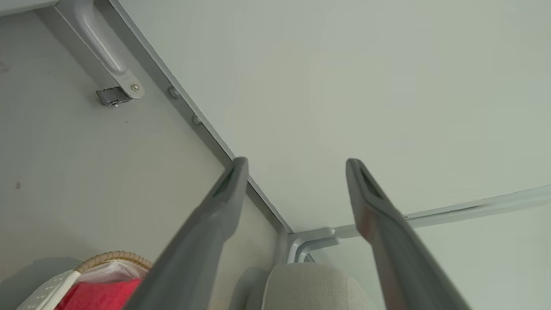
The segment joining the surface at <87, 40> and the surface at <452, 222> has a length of 108.4 centimeters.
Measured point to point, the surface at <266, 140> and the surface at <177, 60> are 30.1 centimeters apart.
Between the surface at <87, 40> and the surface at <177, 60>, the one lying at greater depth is the surface at <177, 60>.
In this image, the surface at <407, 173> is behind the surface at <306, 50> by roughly 15.8 centimeters.
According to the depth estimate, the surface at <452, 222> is 77.9 centimeters from the camera.
